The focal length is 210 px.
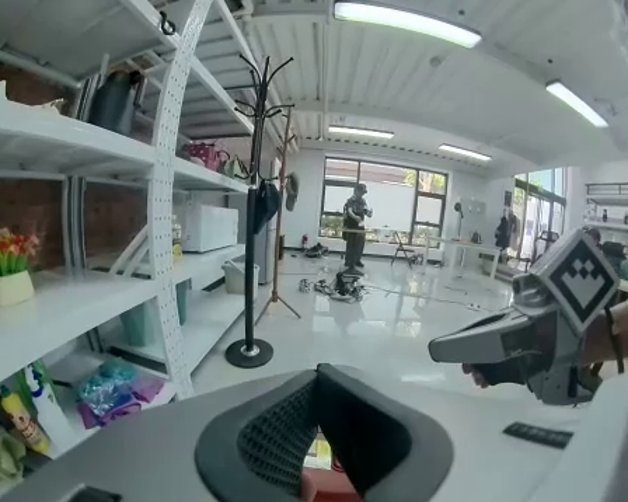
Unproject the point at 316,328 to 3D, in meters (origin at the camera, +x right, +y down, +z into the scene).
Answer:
(0.017, 0.610, 1.576)

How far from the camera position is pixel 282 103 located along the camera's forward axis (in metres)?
3.164

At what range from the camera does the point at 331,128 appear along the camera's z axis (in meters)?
3.483

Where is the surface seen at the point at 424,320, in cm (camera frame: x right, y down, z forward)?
(106.6, 65.9, 182.8)

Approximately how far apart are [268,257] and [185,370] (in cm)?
176.9

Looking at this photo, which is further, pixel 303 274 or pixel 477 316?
pixel 303 274

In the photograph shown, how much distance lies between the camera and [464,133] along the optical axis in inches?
122.63

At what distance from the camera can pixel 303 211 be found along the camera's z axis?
5030 mm

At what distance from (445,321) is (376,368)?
112.4 cm

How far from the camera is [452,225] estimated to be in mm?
4790

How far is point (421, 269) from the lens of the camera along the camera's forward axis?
428.9 centimetres

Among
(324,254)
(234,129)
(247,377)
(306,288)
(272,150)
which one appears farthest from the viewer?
(324,254)

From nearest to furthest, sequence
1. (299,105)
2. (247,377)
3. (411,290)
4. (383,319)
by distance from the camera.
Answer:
(247,377), (383,319), (411,290), (299,105)

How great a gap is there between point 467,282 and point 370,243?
2.343m

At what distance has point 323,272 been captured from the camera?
133.67 inches

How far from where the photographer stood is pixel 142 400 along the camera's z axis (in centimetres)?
51.2

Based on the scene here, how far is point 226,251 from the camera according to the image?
1.200 metres

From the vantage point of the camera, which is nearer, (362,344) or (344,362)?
(344,362)

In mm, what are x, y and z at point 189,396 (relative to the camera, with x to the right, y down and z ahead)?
(-563, 644, 739)

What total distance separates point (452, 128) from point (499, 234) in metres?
3.515

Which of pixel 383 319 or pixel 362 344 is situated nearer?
pixel 362 344

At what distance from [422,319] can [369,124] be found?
365.9cm

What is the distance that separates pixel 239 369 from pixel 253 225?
2.631 ft
